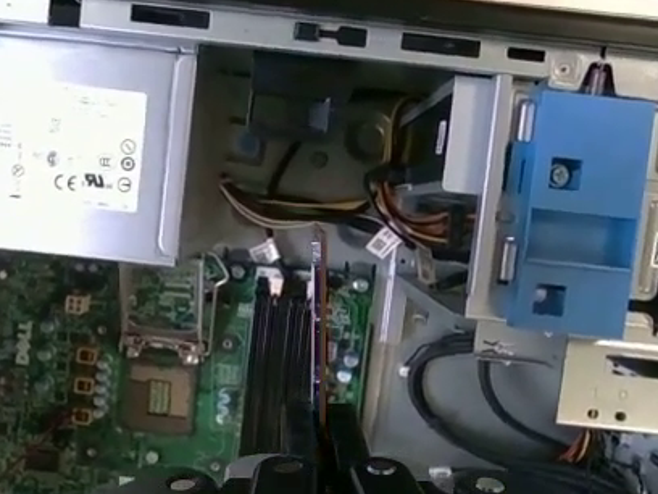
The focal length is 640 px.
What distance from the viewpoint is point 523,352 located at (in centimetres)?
24.3

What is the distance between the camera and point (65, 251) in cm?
22.4

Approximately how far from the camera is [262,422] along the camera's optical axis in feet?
1.219

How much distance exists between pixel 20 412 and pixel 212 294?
0.451ft

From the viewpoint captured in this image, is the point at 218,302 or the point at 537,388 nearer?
the point at 218,302

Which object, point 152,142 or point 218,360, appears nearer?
point 152,142

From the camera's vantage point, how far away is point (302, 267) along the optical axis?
1.238ft

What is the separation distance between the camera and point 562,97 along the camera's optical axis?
0.221m

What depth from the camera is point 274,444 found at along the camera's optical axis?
14.74 inches

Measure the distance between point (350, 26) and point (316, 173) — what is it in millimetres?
166

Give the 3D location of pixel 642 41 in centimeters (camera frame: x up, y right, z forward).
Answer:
(6.8, 10.4, 22.0)

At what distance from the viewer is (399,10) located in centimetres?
21.4

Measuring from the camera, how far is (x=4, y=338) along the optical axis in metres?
0.363

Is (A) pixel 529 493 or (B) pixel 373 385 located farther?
(B) pixel 373 385

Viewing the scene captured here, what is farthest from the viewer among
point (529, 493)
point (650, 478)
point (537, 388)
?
point (537, 388)

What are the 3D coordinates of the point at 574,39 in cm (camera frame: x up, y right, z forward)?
(6.9, 8.2, 21.9)

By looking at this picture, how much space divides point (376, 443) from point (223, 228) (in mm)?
163

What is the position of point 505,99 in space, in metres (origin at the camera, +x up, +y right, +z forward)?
(0.051, 0.061, 0.226)

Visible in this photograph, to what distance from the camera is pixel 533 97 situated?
0.228 m

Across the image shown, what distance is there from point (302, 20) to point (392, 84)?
150 mm

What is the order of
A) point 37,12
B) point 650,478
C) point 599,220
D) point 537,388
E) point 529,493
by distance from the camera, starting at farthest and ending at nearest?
point 537,388 → point 650,478 → point 599,220 → point 37,12 → point 529,493

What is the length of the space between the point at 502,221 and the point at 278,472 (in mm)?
145

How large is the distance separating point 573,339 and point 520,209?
52 millimetres
